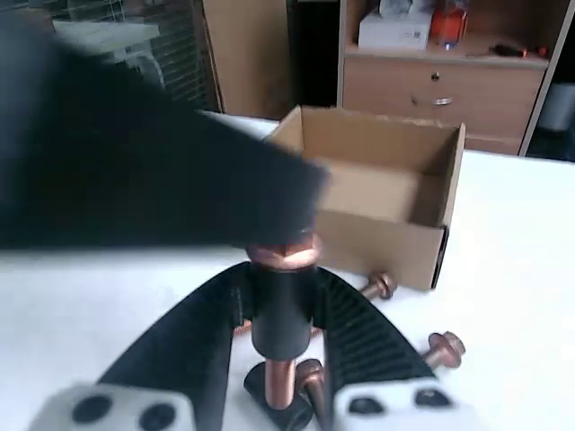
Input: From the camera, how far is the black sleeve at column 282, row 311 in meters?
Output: The depth is 0.120 m.
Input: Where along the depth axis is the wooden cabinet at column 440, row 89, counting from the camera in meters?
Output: Roughly 1.183 m from the viewpoint.
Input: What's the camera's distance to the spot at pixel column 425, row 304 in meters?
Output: Maybe 0.251 m.
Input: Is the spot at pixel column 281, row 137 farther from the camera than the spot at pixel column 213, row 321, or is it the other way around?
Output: It would be the spot at pixel column 281, row 137.
